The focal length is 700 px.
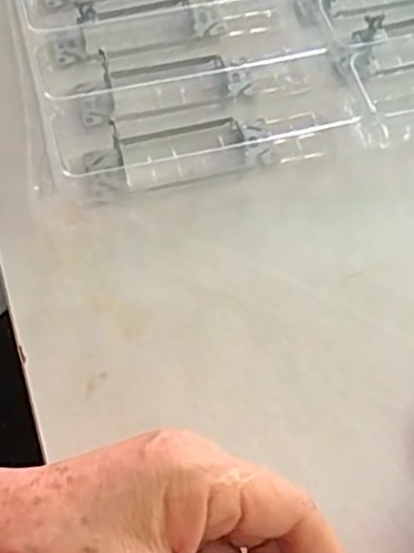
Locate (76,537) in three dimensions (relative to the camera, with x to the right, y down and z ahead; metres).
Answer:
(-0.043, 0.085, 0.225)

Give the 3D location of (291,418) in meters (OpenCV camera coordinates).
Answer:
(0.039, 0.066, 0.319)

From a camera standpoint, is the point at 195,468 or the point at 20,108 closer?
the point at 195,468

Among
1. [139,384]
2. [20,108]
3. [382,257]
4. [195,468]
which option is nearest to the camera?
[195,468]

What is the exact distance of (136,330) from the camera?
339mm

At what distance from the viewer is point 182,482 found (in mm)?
234

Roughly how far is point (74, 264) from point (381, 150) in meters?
0.183

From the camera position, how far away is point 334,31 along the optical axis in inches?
17.29

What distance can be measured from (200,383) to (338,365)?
0.067 m

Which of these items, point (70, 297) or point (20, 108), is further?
point (20, 108)

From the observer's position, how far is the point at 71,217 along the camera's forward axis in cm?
36.8

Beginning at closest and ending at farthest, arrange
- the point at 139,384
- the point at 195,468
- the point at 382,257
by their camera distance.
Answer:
the point at 195,468 < the point at 139,384 < the point at 382,257

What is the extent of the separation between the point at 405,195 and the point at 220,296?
12.1 cm

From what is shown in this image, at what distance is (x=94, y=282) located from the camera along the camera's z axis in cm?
35.2

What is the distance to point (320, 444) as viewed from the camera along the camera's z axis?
31.3 centimetres

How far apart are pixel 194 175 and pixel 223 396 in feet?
0.414

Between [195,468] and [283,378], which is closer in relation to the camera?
[195,468]

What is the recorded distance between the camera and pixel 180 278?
35.3cm

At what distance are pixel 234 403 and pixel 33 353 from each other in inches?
3.89

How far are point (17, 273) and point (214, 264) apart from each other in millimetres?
100

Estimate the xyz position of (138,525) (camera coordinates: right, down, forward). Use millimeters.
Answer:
(-23, 83, 229)

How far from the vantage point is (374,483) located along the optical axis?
0.306 metres

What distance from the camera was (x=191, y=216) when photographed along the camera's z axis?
0.372 m
